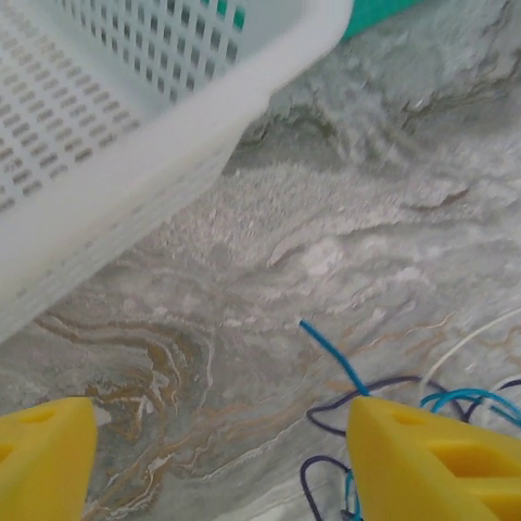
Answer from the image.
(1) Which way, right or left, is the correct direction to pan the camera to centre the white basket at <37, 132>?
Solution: Left
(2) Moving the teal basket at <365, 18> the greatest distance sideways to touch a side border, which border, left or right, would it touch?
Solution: Left
